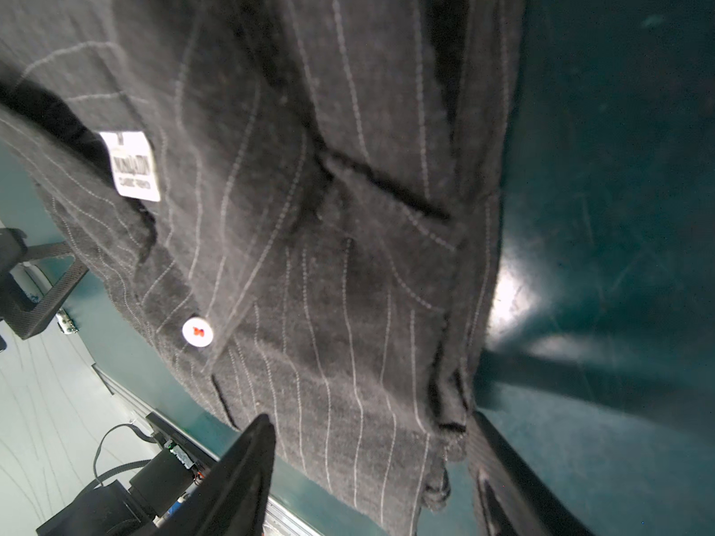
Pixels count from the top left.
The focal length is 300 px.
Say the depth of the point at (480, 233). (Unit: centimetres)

It's 7.9 cm away.

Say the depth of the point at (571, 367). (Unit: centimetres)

It's 8.8 cm away.

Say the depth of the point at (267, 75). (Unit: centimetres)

It's 6.4 cm away.

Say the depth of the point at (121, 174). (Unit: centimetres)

It's 10.9 cm away.

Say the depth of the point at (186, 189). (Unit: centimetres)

It's 8.5 cm away.

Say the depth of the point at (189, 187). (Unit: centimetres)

It's 8.3 cm away.

